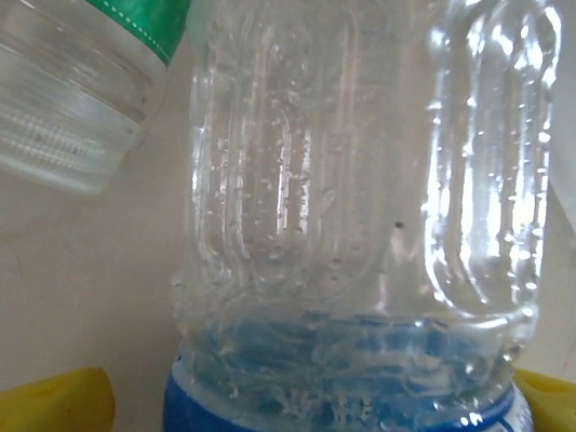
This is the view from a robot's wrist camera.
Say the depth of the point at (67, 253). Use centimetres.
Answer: 10.6 centimetres
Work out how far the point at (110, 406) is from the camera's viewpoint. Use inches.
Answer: 3.7 inches
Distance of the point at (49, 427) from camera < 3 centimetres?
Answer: no
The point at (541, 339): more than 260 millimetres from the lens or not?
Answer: no
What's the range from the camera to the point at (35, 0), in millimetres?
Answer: 62 millimetres
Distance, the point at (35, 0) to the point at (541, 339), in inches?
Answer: 5.2 inches
